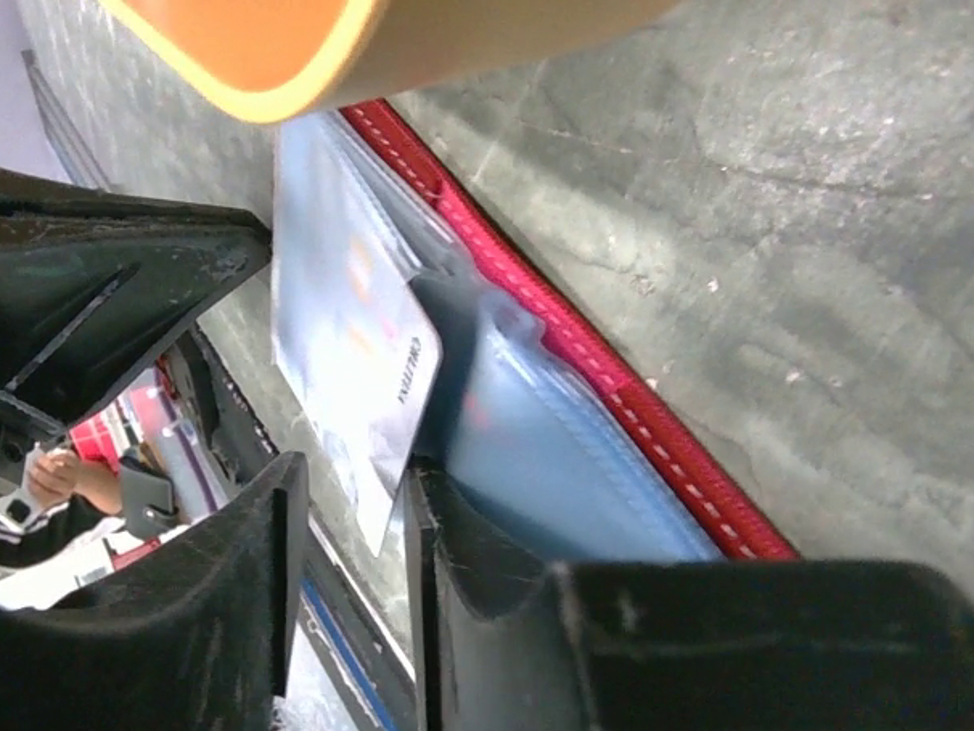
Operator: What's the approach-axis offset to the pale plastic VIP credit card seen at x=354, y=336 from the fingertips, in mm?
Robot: 17
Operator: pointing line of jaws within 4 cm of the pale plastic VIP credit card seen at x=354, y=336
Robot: yep
